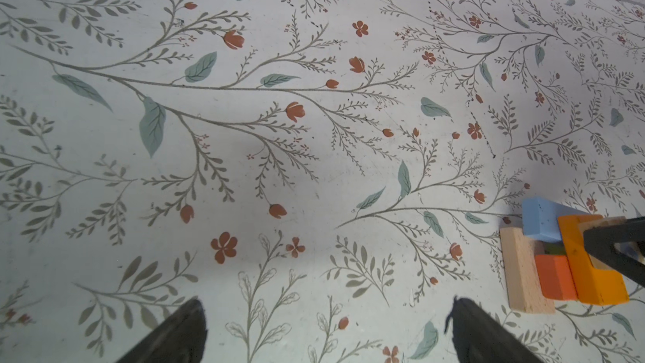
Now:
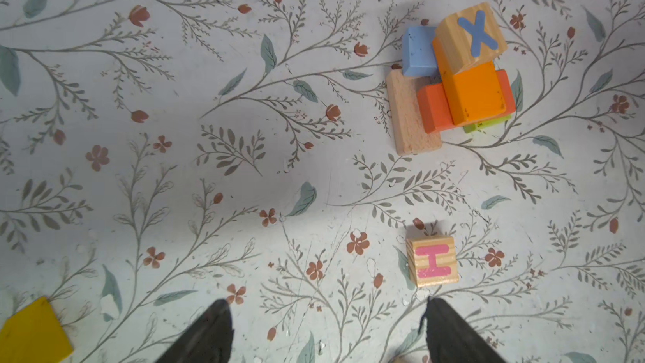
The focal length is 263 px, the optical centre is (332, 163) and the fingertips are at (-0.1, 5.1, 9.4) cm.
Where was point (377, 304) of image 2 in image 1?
out of view
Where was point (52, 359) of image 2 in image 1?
out of view
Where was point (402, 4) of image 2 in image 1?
[510, 166]
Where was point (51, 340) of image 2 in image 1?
out of view
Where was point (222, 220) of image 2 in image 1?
[344, 351]
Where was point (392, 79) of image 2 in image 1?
[513, 235]
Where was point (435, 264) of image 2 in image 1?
out of view
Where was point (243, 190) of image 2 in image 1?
[369, 318]
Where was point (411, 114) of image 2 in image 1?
[530, 274]
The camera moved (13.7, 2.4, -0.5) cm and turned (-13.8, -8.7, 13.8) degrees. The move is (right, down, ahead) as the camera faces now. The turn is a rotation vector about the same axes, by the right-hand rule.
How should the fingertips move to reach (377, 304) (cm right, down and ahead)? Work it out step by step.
Same point in image 1: out of view, so can't triangulate
Depth by eye ≈ 19.2 cm
Right of the camera ≈ 3.3 cm
Down from the camera ≈ 9.6 cm
Offset = (right, down, depth) - fingertips = (3.3, 9.6, 19.2) - (-0.1, 5.1, 9.4) = (3.4, 4.5, 9.8) cm
Between the fingers? no
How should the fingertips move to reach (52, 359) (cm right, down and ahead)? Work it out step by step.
Same point in image 1: out of view, so can't triangulate
Depth by eye ≈ 16.6 cm
Right of the camera ≈ -17.7 cm
Down from the camera ≈ 11.7 cm
Offset = (right, down, depth) - fingertips = (-17.7, 11.7, 16.6) - (-0.1, 5.1, 9.4) = (-17.6, 6.6, 7.2) cm
Between the fingers? no
